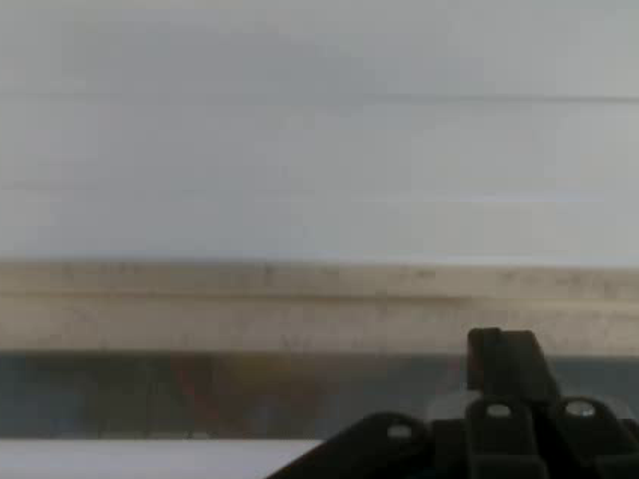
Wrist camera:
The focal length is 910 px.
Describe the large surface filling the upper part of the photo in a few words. Smooth, pale grey-white, with faint horizontal lines
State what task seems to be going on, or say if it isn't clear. Not clear; the gripper isn't visibly holding anything
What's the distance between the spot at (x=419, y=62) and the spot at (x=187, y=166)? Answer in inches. 2.8 inches
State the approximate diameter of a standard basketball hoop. About 46 cm (18 inches)
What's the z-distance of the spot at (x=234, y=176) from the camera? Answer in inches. 9.3 inches
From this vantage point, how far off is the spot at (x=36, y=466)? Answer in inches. 8.5 inches
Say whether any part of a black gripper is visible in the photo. Yes, part of a black gripper is visible at the lower right.
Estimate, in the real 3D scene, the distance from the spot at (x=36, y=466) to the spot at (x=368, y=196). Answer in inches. 4.0 inches
